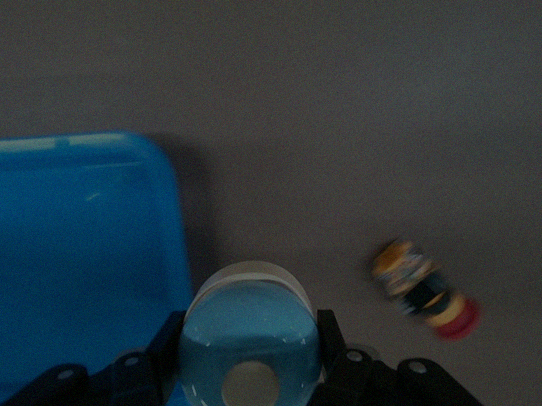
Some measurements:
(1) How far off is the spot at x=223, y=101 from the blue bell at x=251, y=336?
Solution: 17 cm
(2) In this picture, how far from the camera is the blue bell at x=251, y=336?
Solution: 12 cm
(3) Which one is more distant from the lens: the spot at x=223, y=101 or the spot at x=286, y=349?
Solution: The spot at x=223, y=101
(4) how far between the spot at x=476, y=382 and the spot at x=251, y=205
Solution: 25 cm
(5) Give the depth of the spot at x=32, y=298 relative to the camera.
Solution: 28 cm
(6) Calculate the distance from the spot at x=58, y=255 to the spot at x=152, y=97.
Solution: 15 cm
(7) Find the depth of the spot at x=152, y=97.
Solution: 24 cm
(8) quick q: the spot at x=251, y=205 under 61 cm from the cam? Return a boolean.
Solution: True
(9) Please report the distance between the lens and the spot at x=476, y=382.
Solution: 28 cm
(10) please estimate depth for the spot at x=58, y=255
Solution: 26 cm
